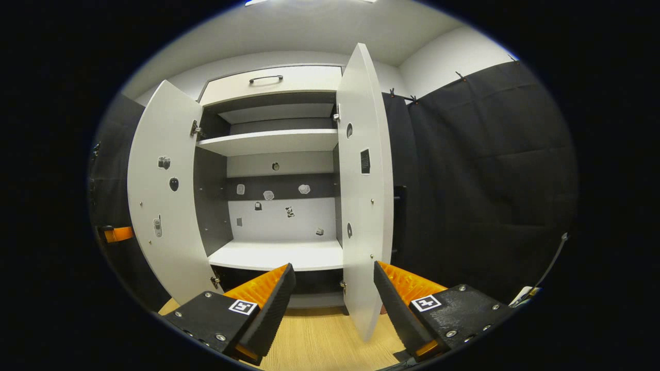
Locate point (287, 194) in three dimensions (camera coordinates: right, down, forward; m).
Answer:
(-0.193, 0.025, 0.711)

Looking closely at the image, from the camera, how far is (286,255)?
0.539 meters

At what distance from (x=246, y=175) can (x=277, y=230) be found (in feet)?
1.039

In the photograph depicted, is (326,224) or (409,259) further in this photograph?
(409,259)

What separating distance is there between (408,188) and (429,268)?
2.230 feet

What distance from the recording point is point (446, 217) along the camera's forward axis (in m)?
0.847

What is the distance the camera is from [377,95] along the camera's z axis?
0.194 meters

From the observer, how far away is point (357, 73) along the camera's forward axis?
24.3 cm

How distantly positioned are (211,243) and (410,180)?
116.3 cm

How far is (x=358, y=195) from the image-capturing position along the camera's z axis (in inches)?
11.96

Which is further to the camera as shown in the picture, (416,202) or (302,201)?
(416,202)

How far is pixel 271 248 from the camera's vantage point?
23.57 inches

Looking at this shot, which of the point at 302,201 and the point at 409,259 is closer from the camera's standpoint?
the point at 302,201

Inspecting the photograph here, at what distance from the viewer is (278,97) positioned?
1.504 ft

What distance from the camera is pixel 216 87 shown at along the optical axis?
38.4cm

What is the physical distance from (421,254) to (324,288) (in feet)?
2.611

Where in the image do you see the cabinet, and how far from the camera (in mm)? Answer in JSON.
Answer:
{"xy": [273, 154], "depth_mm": 693}

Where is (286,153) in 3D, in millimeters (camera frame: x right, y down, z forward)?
(-198, -182, 703)
